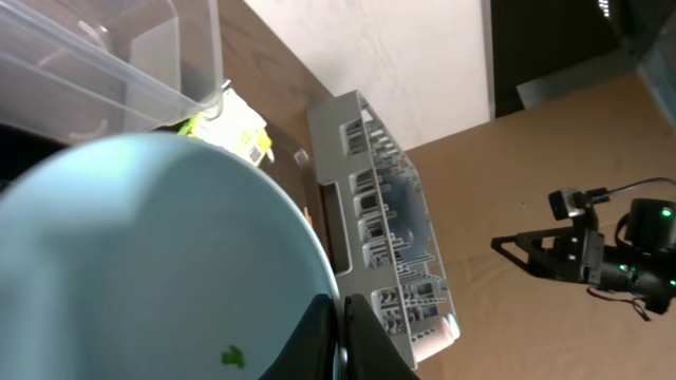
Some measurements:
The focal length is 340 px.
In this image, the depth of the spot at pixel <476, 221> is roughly 109.3 centimetres.
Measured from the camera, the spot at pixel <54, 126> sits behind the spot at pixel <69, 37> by 6.4 centimetres.
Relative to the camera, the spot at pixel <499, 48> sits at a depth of 79.7 centimetres.
